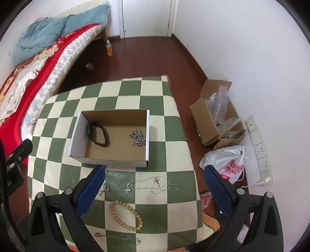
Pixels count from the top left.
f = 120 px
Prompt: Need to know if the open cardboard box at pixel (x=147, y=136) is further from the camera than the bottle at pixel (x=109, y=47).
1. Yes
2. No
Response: 2.

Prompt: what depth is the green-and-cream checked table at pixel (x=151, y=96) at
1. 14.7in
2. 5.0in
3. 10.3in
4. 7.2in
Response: 1.

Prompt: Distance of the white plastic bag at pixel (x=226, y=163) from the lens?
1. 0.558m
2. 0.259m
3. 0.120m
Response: 1.

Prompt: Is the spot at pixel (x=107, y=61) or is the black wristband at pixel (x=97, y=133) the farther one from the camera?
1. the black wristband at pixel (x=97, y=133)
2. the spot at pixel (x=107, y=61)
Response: 2.

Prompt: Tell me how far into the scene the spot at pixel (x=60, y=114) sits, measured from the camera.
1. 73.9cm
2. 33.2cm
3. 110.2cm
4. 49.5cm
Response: 2.

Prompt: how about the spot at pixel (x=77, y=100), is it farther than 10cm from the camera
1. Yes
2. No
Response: 1.

